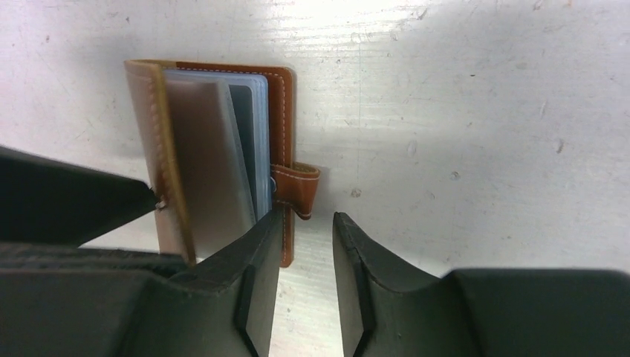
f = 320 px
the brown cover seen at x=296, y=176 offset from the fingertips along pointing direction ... 0.5 inches
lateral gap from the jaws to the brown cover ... left: 0.2 inches
